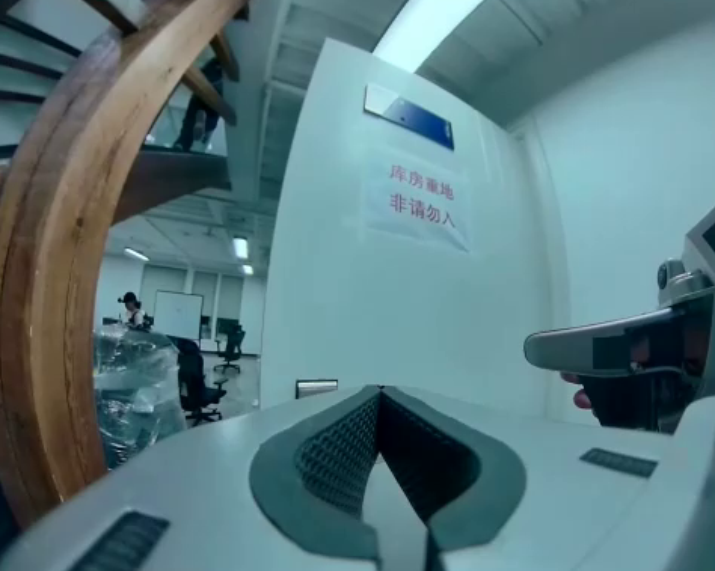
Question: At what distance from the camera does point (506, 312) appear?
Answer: Approx. 535 millimeters.

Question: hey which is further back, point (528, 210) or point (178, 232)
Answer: Point (178, 232).

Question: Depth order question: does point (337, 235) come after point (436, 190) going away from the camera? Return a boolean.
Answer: False

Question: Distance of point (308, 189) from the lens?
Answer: Approx. 385 millimeters.

